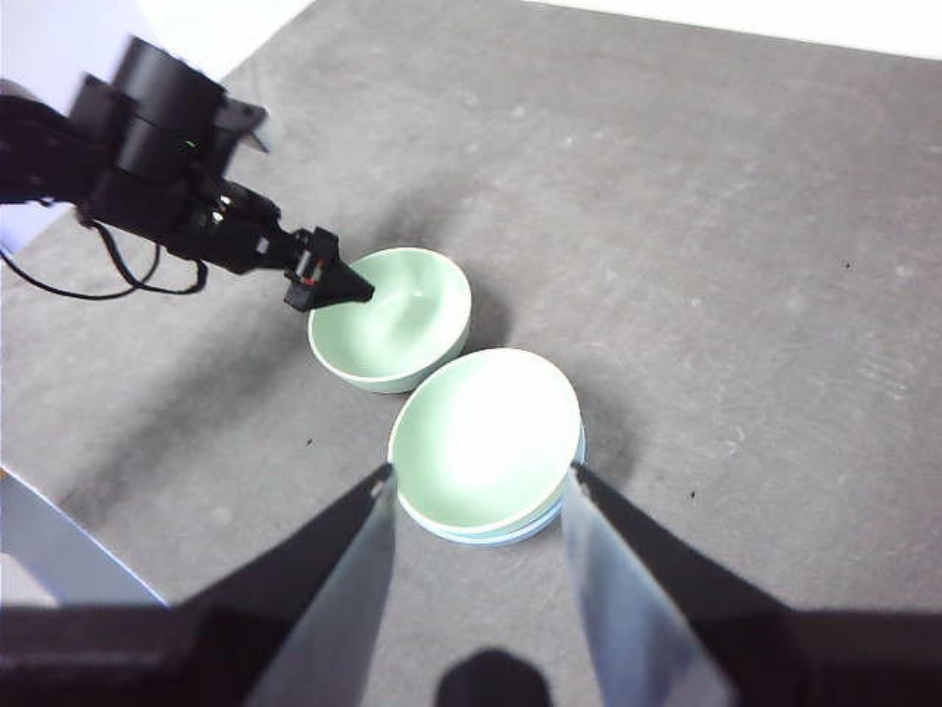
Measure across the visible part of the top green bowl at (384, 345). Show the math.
Actual span ≈ 13.1 cm
Edge pixels: (345, 379), (448, 257)
Span in the image = √((448 − 345)² + (379 − 257)²) = 160 px
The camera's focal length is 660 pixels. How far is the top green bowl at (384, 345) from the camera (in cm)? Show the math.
Depth = focal length × actual span ÷ span in the image = 660 × 13.1 ÷ 160 = 54.0 cm
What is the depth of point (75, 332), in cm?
66.5
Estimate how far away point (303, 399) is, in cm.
56.7
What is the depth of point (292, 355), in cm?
59.8
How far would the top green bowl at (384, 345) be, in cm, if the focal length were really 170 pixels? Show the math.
Depth = focal length × actual span ÷ span in the image = 170 × 13.1 ÷ 160 = 13.9 cm
